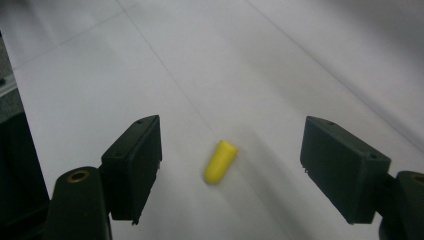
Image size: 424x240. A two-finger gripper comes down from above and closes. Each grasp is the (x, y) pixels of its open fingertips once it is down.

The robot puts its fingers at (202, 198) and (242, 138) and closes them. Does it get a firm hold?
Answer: Yes

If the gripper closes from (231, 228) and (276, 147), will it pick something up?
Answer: No

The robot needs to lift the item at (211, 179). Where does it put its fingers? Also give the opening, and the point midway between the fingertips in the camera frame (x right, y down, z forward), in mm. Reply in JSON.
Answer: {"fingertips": [[196, 152], [246, 179]], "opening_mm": 34, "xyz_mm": [5, 28, 132]}

